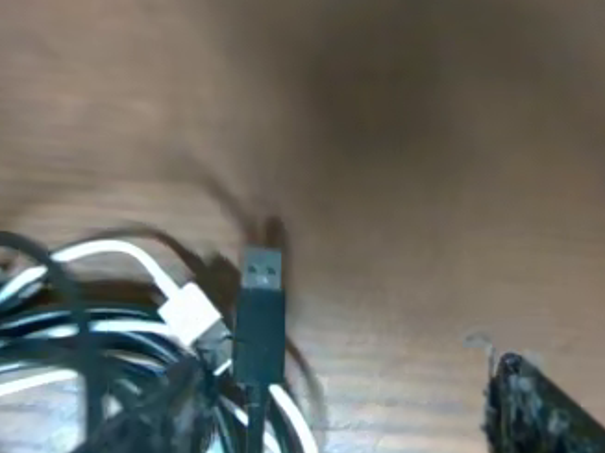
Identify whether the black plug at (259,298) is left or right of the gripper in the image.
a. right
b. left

b

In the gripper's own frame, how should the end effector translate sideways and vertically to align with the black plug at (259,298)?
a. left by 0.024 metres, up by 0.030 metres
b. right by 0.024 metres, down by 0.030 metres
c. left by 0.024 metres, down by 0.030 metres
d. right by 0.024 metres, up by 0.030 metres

c

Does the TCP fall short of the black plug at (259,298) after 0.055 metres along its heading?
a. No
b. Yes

b

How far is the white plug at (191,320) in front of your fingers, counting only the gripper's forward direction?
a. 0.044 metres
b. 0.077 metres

b

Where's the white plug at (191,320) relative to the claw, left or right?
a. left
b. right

a

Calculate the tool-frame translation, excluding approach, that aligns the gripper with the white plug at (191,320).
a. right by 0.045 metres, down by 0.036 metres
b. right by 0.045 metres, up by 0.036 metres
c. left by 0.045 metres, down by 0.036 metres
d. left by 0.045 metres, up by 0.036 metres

c

